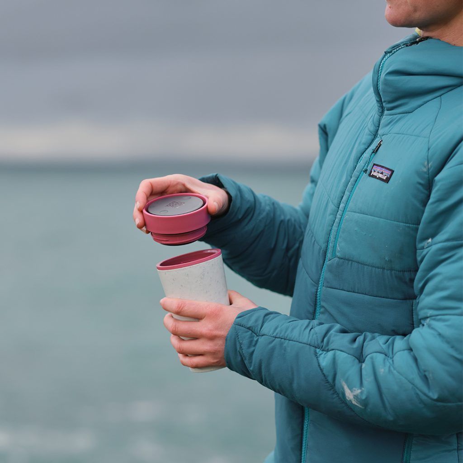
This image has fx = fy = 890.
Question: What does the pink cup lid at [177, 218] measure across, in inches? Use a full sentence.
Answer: Edge to edge, the pink cup lid at [177, 218] spans 4 in.

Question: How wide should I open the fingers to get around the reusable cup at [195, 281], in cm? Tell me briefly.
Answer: The reusable cup at [195, 281] has a width of 9 cm.

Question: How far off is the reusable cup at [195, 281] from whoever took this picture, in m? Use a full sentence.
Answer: Relative to the camera, the reusable cup at [195, 281] sits at a depth of 1.21 m.

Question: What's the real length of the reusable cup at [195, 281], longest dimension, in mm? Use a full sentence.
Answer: The true length of the reusable cup at [195, 281], not its pixel size, is 164 mm.

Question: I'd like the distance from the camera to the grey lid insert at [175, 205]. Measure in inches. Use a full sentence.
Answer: Looking through the camera, the grey lid insert at [175, 205] is about 50 in away.

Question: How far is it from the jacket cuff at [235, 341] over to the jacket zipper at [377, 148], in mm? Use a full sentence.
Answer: The jacket cuff at [235, 341] and the jacket zipper at [377, 148] sit about 307 mm from each other.

